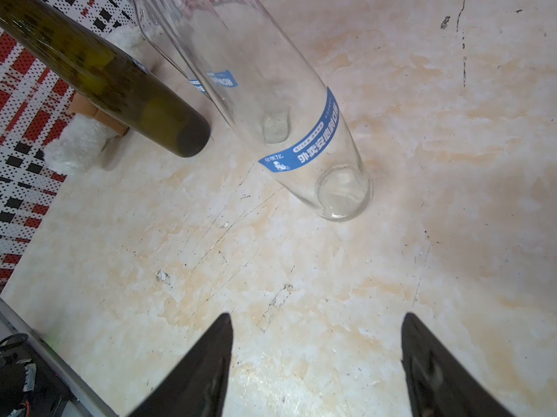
In the end effector's frame, the bottle at <106, 76>'s up/down displacement from the approach line is 6.1cm up.
In the end effector's frame, the blue label at <303, 152>'s up/down displacement from the approach line is 2.8cm up.
Relative to the jaws, the side-to-side position of the blue label at <303, 152> is 0.8cm to the left.
The forward offset of the blue label at <303, 152> from the gripper's fingertips along the approach axis is 10.7cm.
The forward distance from the fingertips along the gripper's axis to the bottle at <106, 76> is 26.1cm.
I need to move sideways to line up with the bottle at <106, 76>, and the move is 24.9cm to the left.
